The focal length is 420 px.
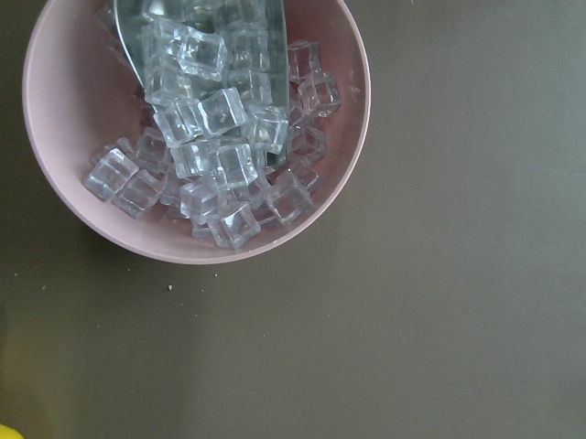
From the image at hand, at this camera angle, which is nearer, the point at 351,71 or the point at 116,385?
the point at 351,71

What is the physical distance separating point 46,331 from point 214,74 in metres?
0.24

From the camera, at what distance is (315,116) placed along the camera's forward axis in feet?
0.98

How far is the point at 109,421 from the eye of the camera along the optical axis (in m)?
0.34

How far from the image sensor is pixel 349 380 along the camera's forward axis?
34.5 centimetres

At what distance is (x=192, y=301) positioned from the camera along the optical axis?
0.34 metres

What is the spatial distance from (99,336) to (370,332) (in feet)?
0.71

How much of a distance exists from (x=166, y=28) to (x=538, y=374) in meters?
0.39

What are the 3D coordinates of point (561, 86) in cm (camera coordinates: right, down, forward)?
(22.5, -11.1, 35.4)

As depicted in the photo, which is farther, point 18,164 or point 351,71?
point 18,164

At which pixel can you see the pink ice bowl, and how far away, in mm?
[66, 174], 254 mm

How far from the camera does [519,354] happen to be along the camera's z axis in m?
0.35

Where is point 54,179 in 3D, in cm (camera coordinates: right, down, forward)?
(-13.6, -2.2, 24.1)

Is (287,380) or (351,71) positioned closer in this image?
(351,71)

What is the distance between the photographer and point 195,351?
33.9 centimetres

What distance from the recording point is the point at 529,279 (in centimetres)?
35.3

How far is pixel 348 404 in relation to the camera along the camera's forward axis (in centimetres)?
34.5

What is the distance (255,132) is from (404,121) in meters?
0.15
